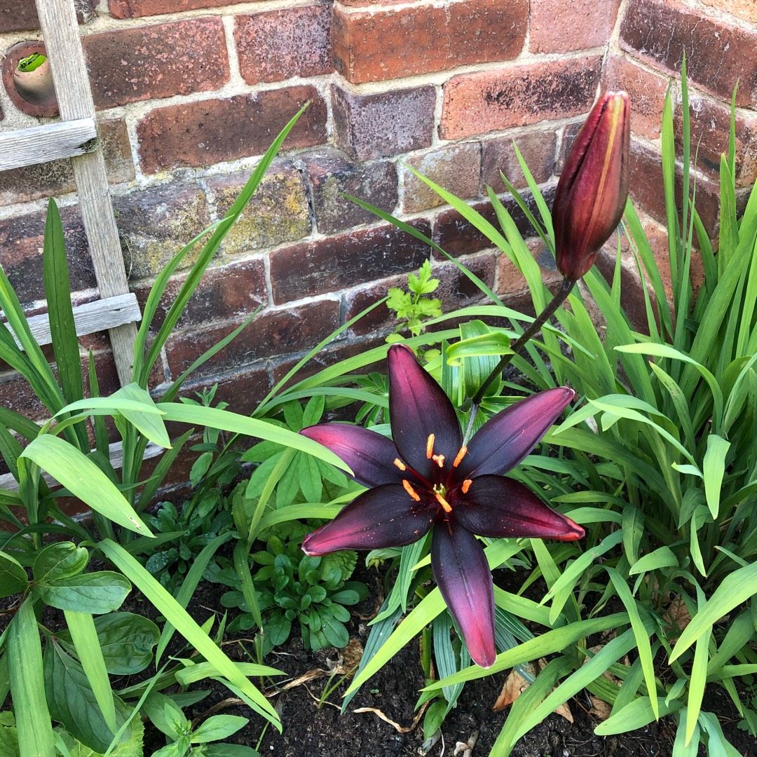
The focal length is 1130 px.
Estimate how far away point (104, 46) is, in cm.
90.3
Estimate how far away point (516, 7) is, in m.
1.00
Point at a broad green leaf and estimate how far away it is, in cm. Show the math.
Location: (186, 625)
Opposite edges: (103, 540), (280, 727)
Span in the image = √((280 − 103)² + (727 − 540)²) = 257 px
True span ≈ 16.9 cm
Distance = focal length × true span / span in the image = 1130 × 16.9 / 257 = 74.3 cm
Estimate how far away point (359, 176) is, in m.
1.03
